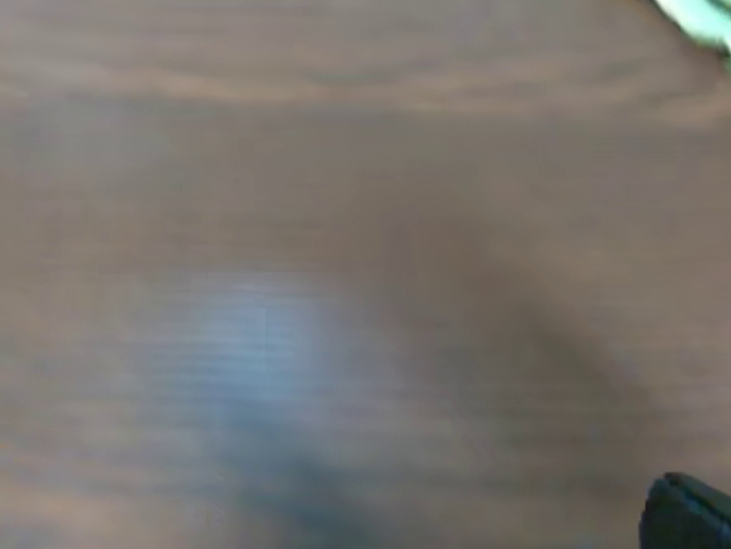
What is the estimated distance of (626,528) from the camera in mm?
212

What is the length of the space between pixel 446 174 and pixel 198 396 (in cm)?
13.2

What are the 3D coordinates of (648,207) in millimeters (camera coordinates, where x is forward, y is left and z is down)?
(289, -109, -26)

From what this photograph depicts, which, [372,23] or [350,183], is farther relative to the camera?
[372,23]

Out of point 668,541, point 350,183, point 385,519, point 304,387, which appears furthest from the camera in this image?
point 350,183

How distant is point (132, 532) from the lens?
0.629 ft

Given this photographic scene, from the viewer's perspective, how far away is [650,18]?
0.365m

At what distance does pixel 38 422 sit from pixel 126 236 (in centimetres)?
7.4

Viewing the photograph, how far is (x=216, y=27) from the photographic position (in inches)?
12.76

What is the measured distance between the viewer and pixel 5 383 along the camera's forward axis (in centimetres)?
21.1

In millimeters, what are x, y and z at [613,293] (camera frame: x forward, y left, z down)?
(262, -86, 7)

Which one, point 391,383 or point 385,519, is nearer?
point 385,519

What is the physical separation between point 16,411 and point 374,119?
179 mm

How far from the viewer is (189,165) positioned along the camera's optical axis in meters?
0.273

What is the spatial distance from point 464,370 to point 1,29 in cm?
25.4

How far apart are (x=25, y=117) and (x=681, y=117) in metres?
0.278

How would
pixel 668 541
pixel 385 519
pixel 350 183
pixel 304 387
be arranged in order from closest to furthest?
pixel 668 541
pixel 385 519
pixel 304 387
pixel 350 183

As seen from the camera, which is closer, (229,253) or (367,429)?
(367,429)

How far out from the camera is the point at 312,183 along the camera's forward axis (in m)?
0.275

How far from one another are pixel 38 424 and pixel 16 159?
0.114 meters

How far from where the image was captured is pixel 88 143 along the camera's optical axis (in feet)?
0.897

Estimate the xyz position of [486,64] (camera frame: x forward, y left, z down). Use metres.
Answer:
(0.330, -0.054, -0.095)

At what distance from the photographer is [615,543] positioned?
0.209m
